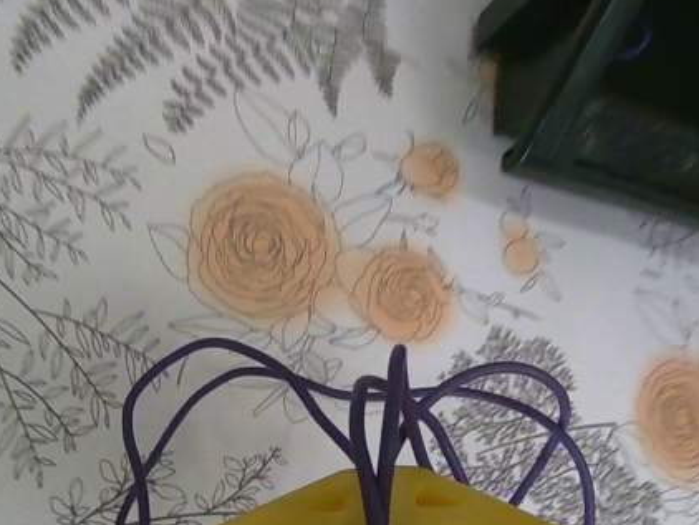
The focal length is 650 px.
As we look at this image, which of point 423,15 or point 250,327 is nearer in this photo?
point 250,327

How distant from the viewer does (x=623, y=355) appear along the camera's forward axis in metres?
0.203

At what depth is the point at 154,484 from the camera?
0.148 metres

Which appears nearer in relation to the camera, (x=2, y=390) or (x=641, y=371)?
(x=2, y=390)

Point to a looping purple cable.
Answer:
[386,439]

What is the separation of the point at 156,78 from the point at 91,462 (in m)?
0.097

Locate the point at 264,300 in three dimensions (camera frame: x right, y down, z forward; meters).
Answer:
(-0.022, 0.010, 0.167)

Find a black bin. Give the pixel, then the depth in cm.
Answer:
[661, 174], 17.8 cm

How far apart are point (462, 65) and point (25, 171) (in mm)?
132

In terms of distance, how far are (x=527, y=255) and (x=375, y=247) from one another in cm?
5.1

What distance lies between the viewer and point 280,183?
17.6 cm

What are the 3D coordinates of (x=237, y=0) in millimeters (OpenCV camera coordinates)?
(-32, -74, 184)

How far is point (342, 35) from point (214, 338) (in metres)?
0.098

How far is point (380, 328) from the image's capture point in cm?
17.6

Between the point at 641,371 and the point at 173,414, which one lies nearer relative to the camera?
the point at 173,414

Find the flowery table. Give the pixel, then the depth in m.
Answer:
(28, 199), 0.153 m

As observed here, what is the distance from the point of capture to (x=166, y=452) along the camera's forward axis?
151 mm

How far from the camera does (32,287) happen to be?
14.9cm

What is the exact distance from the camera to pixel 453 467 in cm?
17.4

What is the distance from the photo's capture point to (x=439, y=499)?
0.081 meters
